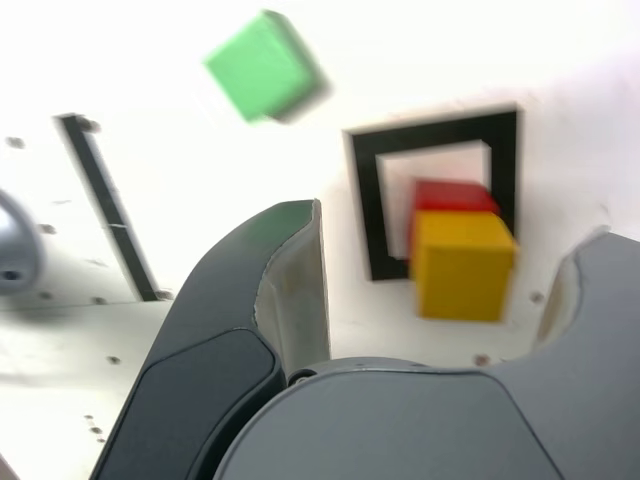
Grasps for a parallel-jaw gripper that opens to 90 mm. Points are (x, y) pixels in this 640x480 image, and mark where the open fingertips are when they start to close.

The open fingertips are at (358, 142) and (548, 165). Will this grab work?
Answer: No

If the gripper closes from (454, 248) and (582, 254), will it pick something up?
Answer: No

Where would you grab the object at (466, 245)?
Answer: [[395, 248], [518, 255]]

